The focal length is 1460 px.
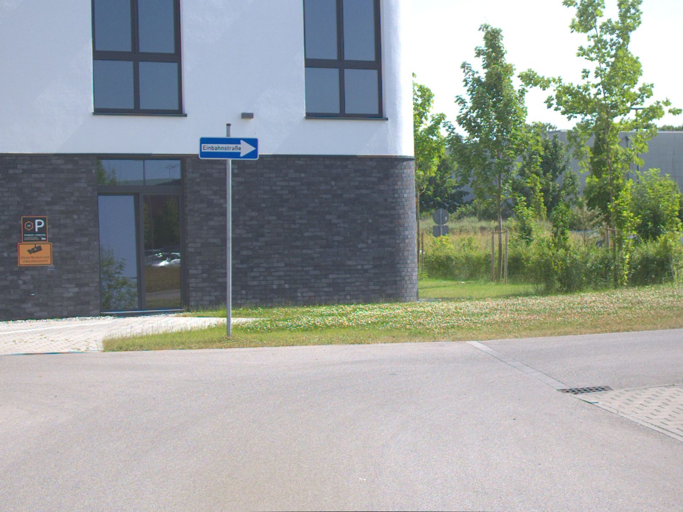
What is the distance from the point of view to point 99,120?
26.1m

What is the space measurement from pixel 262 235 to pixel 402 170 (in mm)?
3200

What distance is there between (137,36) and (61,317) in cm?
530

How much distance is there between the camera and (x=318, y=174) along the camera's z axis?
27838 mm

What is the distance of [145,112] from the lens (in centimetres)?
2655

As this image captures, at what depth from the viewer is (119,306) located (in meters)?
26.6

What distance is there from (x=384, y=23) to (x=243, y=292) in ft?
20.1

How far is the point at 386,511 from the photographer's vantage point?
319 inches

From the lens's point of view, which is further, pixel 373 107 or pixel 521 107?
pixel 521 107

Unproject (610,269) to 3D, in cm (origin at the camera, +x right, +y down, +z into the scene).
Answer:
(547, 27, 2969)

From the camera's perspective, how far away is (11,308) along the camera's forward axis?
83.6ft

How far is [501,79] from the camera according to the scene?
38228 mm

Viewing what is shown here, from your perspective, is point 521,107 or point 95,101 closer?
point 95,101

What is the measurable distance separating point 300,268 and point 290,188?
4.98 feet

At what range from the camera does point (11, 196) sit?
2545 cm

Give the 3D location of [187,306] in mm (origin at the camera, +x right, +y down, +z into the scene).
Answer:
(-2842, 927, 26973)

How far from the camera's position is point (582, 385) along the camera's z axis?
1488 cm

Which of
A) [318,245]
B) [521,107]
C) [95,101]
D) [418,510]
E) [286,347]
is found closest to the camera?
[418,510]

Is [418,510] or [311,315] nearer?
[418,510]

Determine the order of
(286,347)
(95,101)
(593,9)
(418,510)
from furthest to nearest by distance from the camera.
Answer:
(593,9), (95,101), (286,347), (418,510)

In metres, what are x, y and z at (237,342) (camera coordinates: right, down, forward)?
(-1.37, 1.13, 19.26)

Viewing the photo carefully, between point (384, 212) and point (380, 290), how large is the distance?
59.2 inches

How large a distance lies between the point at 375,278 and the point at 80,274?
578cm
